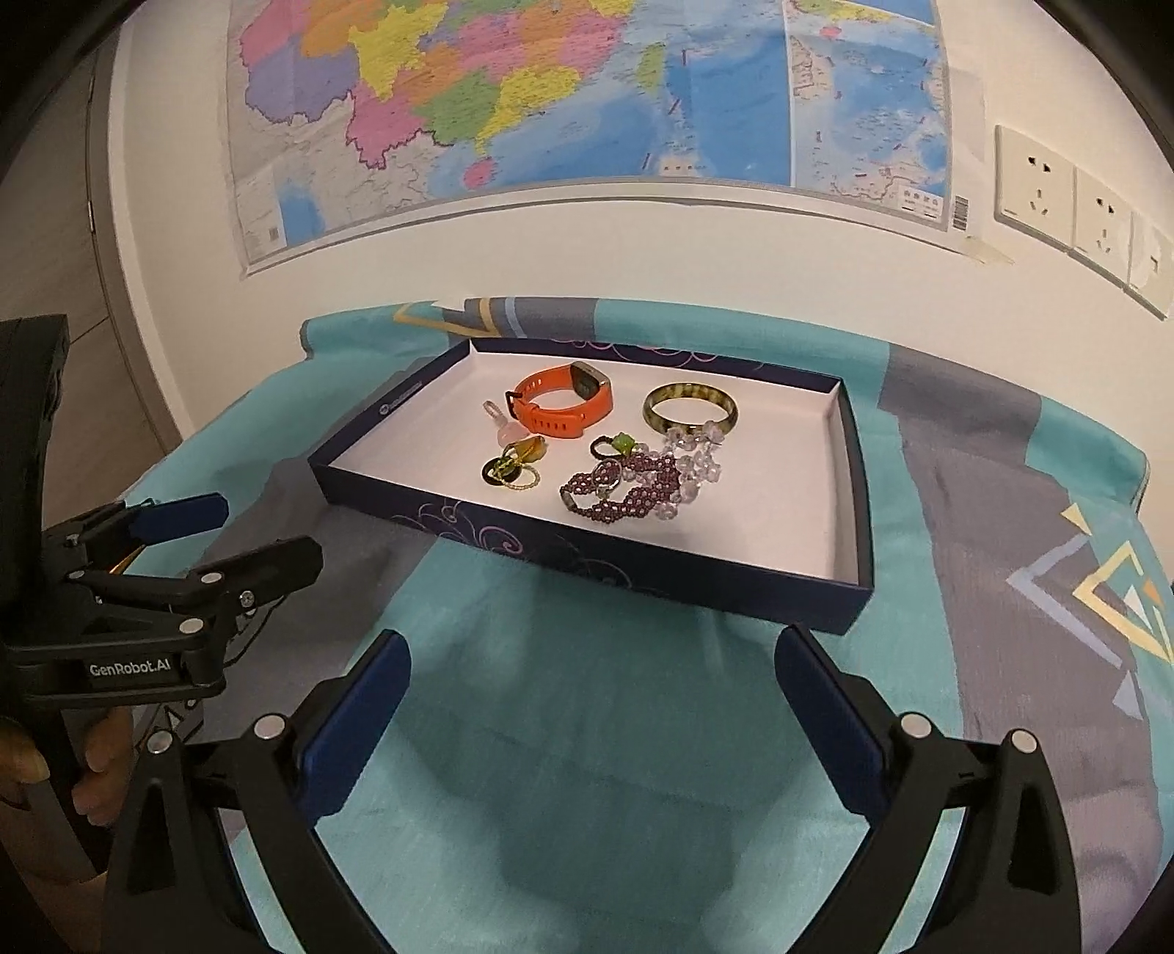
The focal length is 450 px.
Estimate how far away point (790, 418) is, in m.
0.279
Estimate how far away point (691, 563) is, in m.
0.162
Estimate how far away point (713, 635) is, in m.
0.168
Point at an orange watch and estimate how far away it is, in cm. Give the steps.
Position in the image: (556, 422)
Endpoints: (512, 415), (611, 391)
Size in pixels = √((611 − 512)² + (415 − 391)²) = 102 px
Real size ≈ 6.5 cm
Distance = focal length × real size ÷ size in pixels = 450 × 6.5 ÷ 102 = 28.7 cm
